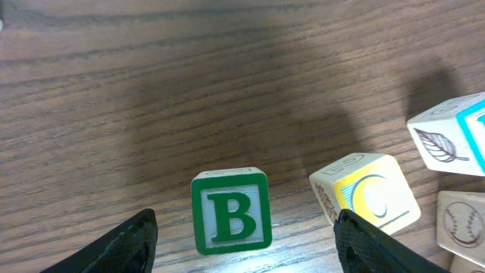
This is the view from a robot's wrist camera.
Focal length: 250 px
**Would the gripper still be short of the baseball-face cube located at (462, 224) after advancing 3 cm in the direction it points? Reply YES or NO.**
NO

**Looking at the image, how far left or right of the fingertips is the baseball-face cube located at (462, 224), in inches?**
4.2 in right

